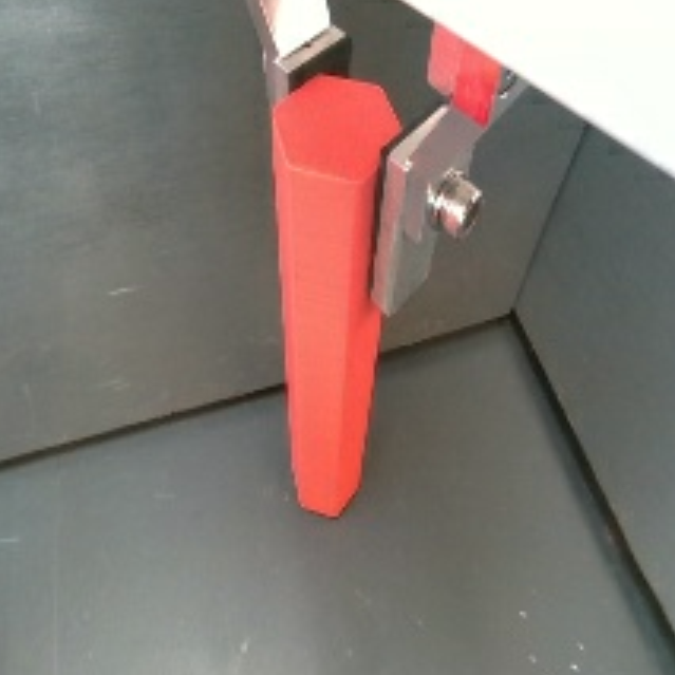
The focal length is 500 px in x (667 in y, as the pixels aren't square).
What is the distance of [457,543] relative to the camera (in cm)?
23.2

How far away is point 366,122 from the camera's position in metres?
0.122

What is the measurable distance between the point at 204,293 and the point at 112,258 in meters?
0.044

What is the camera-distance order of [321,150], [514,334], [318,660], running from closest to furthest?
[321,150]
[318,660]
[514,334]

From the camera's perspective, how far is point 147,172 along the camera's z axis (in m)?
0.227

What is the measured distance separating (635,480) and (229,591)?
18.6 cm

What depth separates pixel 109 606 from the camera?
210mm

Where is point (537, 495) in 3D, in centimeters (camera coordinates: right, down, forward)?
(9.7, 5.8, 24.5)

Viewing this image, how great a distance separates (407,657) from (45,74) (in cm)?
24.5

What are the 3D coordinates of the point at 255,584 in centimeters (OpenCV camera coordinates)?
(-3.7, 8.2, 21.8)

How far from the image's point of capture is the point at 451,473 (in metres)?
0.248

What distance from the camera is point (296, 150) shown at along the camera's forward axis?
0.118m

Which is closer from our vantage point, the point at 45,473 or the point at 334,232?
the point at 334,232

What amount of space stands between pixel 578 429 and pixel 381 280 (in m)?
0.165

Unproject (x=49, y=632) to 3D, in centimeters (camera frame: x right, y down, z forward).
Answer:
(-12.2, 9.4, 20.4)

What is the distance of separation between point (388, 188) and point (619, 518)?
18.5 cm

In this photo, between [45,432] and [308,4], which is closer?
[308,4]

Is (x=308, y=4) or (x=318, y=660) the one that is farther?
(x=318, y=660)

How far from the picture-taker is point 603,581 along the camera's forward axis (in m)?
0.227

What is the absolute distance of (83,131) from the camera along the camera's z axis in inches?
8.60

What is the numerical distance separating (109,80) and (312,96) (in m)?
0.139

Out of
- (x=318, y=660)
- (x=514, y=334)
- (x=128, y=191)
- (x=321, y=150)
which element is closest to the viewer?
(x=321, y=150)

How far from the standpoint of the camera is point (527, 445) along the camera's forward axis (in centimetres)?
25.7
